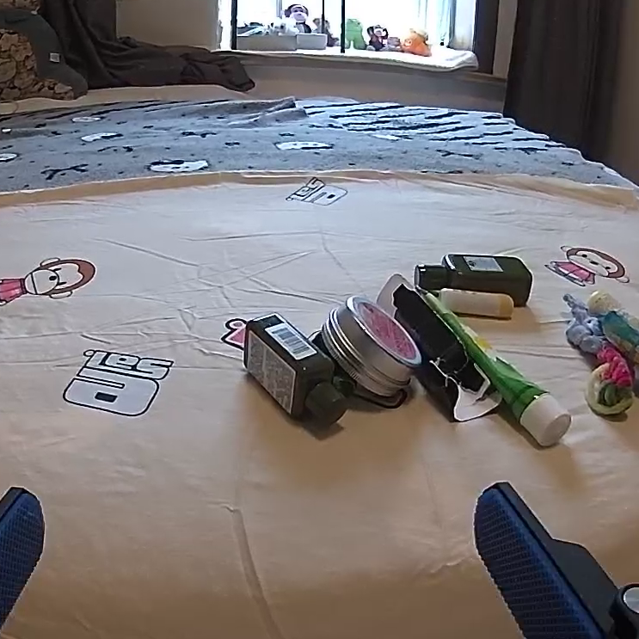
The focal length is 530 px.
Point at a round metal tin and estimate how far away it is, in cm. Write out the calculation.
Pixel: (366, 342)
Endpoints: (337, 307), (408, 391)
Span in the image = √((408 − 337)² + (391 − 307)²) = 110 px
Physical span ≈ 7.1 cm
Depth = focal length × physical span ÷ span in the image = 530 × 7.1 ÷ 110 = 34.2 cm
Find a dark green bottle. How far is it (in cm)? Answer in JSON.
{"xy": [292, 368], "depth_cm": 30.7}
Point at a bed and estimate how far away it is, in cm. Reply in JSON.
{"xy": [175, 545], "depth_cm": 24.9}
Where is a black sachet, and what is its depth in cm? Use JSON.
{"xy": [434, 347], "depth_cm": 34.3}
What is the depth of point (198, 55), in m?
1.57
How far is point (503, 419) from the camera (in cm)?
31.5
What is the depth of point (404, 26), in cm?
216.0
